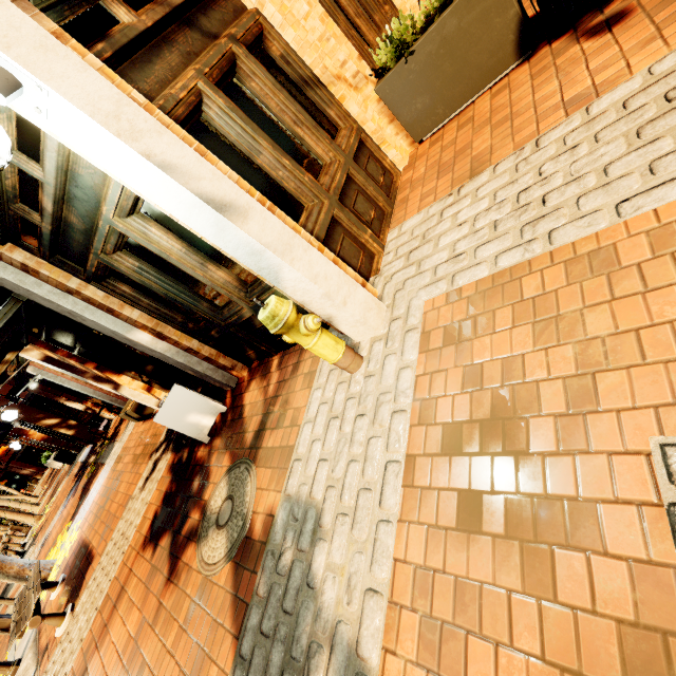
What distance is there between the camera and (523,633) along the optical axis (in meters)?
1.30

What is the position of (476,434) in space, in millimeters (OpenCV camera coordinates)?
(757, 527, 1842)

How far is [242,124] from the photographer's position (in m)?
2.93

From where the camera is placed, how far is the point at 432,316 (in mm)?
2586

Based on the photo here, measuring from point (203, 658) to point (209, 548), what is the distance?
0.79 metres

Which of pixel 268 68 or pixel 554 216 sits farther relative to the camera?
pixel 268 68

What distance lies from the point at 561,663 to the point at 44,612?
9885 mm

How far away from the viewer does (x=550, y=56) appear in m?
3.19

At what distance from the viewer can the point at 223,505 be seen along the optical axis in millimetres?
3439

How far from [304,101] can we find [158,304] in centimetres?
298

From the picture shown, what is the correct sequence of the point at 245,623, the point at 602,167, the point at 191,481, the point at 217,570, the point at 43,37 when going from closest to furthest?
the point at 43,37 → the point at 602,167 → the point at 245,623 → the point at 217,570 → the point at 191,481

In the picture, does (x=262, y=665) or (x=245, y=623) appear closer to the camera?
(x=262, y=665)

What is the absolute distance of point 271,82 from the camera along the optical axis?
3291mm

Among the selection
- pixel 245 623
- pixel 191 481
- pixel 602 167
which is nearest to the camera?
pixel 602 167

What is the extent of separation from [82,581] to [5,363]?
4051mm

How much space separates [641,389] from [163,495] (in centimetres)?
574

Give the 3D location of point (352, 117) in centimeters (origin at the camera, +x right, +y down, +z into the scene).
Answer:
(17, -267, 409)

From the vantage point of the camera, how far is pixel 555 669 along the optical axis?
1.20m

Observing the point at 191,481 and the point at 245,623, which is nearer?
the point at 245,623

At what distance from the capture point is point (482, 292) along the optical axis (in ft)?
7.68

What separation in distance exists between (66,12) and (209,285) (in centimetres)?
206

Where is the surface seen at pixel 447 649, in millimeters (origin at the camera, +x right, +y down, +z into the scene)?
(473, 1346, 1463)

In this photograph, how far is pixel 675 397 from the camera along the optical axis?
1.32 m
